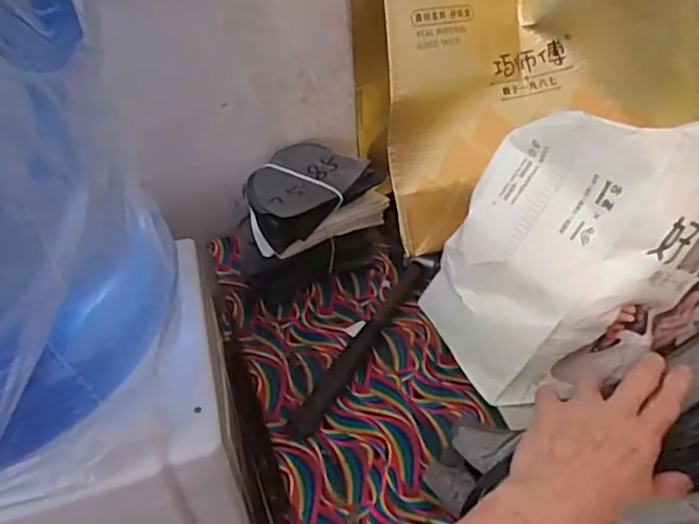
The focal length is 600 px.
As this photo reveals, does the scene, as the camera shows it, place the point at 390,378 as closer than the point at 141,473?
No

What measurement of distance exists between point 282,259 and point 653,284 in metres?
0.340

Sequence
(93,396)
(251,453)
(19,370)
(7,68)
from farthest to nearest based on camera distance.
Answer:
(251,453) > (93,396) > (19,370) > (7,68)

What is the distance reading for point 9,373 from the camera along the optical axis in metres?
0.302

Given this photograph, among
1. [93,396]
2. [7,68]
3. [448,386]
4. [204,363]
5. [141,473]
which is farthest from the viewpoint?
[448,386]

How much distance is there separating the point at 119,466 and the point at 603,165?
36.8 centimetres

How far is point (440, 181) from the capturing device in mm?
603

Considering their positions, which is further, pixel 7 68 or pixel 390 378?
pixel 390 378

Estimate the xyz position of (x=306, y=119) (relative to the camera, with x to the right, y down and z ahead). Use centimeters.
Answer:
(-4.8, -15.7, 66.4)

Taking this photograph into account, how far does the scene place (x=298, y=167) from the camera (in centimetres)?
63.1

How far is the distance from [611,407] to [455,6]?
15.00 inches

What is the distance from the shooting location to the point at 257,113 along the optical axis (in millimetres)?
636

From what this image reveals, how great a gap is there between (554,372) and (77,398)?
0.342m

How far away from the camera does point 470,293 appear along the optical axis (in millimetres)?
472

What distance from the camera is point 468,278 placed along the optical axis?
1.541 feet

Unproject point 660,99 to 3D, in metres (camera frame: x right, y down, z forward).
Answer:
(0.303, -0.159, 0.585)

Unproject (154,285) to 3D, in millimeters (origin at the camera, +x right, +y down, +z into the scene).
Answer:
(-126, 15, 390)

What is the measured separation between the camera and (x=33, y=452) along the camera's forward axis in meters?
0.333

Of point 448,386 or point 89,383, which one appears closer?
point 89,383

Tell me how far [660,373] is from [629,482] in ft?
0.335

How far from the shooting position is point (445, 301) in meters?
0.504

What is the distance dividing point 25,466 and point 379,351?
305mm

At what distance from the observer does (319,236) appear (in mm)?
613
